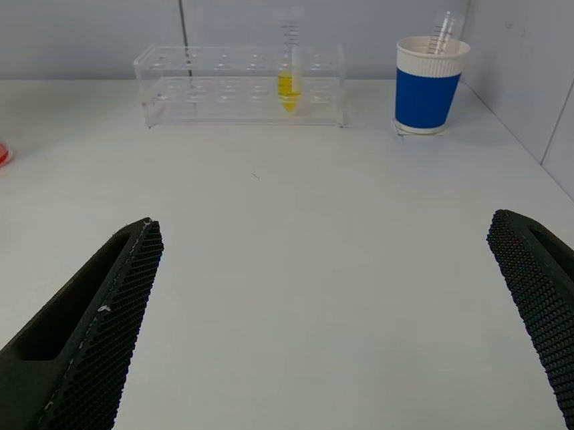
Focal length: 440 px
Query: I'd like the distance from the camera to the almost emptied test tube seen at x=290, y=75.
Result: 49.3 cm
Query: Confirm or deny: the blue-banded paper cup seen at x=429, y=72 is wider than 10 cm.
Result: no
Query: Between the blue-banded paper cup seen at x=429, y=72 and the almost emptied test tube seen at x=290, y=75, what's the distance?
Result: 15.2 cm
